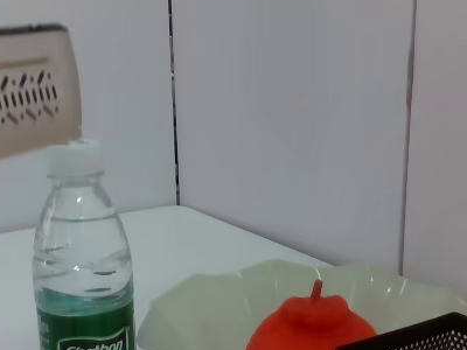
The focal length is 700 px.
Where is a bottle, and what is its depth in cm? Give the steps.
Location: (85, 307)
Endpoints: (34, 291), (132, 284)
Apparent size = √((132 - 34)² + (291 - 284)²) = 98 px
Real size ≈ 5.8 cm
Distance = focal length × real size / apparent size = 700 × 5.8 / 98 = 41.4 cm
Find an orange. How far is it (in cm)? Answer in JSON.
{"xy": [305, 347], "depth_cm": 42.2}
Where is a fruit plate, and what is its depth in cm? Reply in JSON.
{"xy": [194, 330], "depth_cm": 50.3}
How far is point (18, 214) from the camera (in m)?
0.910
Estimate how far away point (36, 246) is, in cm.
41.6
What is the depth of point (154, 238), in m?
0.847
